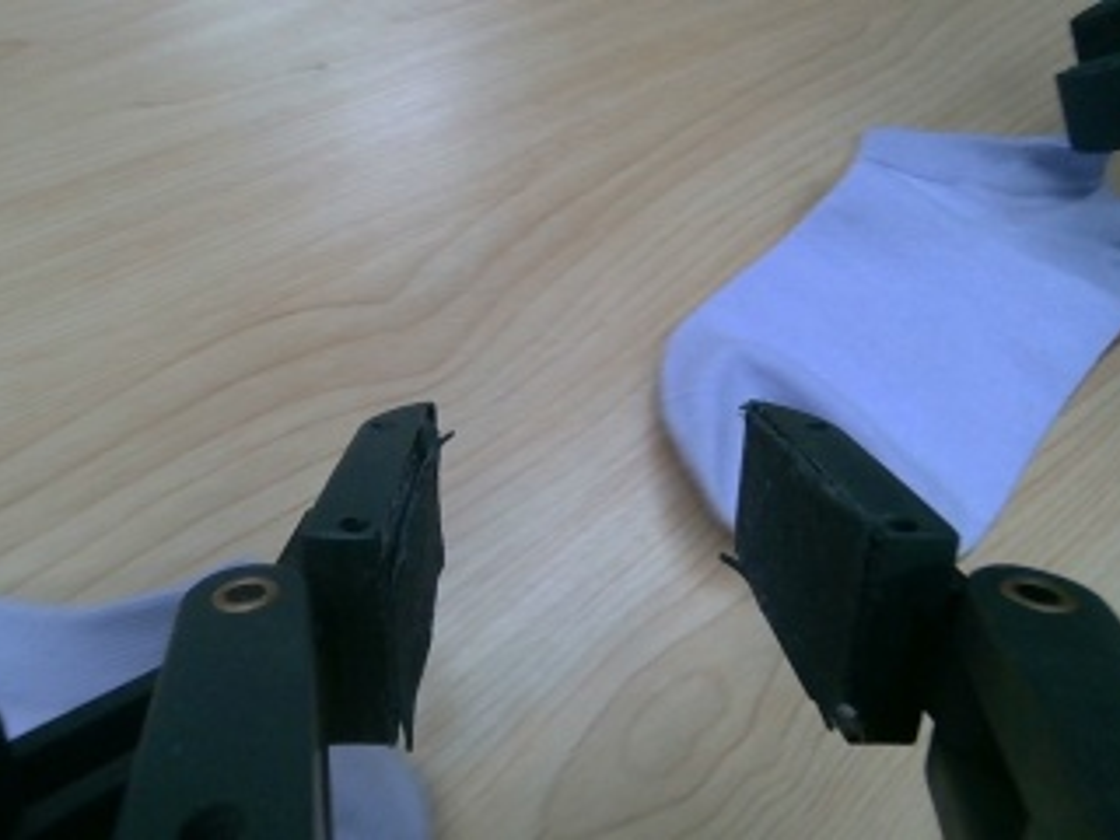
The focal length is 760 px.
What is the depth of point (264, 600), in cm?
6.7
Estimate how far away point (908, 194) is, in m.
0.22
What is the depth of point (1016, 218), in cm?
22.2
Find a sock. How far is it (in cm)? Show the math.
Pixel: (922, 323)
Edge pixels: (802, 224), (1042, 434)
Size in the image = sqrt((1042 - 802)^2 + (434 - 224)^2) = 319 px
Physical size: about 8.0 cm
Distance = focal length * physical size / size in the image = 760 * 8.0 / 319 = 19.1 cm
